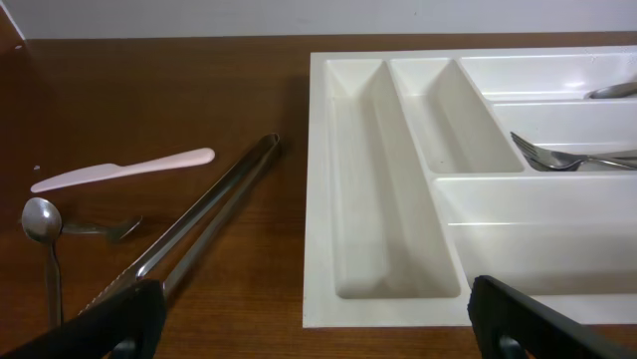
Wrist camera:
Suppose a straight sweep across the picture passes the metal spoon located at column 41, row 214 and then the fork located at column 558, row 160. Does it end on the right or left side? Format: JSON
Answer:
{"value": "right"}
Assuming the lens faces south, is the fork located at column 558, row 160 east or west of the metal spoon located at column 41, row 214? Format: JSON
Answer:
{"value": "west"}
